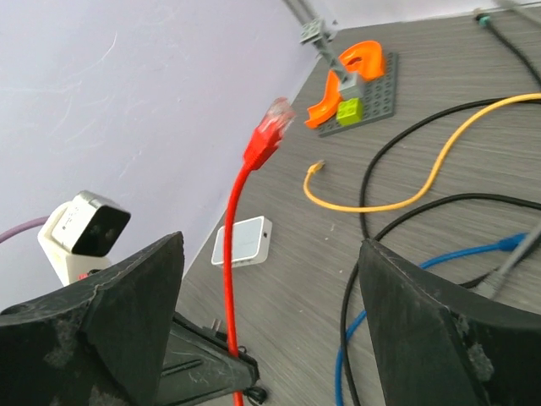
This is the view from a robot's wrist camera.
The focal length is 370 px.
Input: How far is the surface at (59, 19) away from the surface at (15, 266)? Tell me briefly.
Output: Just about 0.379 meters.
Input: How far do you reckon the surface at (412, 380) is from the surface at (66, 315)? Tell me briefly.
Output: 0.080 meters
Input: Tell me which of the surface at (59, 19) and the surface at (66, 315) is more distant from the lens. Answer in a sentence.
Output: The surface at (59, 19) is more distant.
